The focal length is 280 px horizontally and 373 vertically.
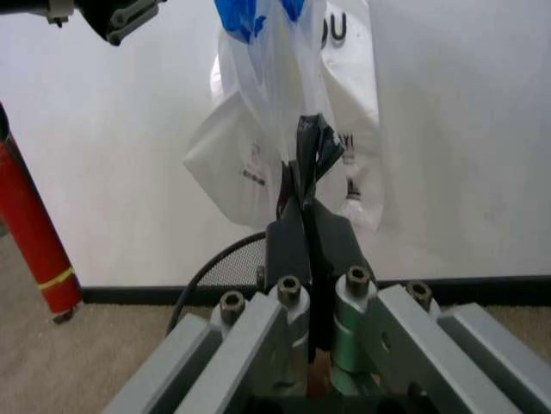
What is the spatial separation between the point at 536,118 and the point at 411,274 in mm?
289

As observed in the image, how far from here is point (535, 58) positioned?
0.417 metres

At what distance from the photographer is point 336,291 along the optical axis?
87mm

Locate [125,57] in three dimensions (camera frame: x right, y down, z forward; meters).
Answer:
(-0.312, -0.242, 0.588)

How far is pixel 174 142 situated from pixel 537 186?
699 mm

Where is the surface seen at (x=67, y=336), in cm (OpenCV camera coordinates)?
(-59.3, 27.5, 80.0)

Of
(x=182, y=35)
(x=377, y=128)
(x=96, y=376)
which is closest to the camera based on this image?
(x=377, y=128)

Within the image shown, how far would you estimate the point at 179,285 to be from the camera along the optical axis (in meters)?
0.772

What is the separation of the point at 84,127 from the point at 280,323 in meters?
0.779

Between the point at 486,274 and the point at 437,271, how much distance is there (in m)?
0.089

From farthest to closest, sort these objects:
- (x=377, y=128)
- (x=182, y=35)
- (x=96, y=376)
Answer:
(x=96, y=376)
(x=182, y=35)
(x=377, y=128)

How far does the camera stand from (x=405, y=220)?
1.812 feet

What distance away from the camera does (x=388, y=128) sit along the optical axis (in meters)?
0.503

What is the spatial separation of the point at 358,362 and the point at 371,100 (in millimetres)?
385

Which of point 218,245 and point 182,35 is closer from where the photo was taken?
point 182,35

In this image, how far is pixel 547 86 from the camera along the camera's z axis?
424 mm

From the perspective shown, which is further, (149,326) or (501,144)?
(149,326)

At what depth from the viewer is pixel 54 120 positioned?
69.6 centimetres

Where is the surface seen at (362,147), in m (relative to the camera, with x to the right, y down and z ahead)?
(0.144, -0.074, 0.446)

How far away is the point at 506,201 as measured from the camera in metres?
0.494

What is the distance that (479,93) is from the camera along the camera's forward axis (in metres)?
0.449

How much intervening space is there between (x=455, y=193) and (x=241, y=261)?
0.465 m

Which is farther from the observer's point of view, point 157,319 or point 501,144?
point 157,319
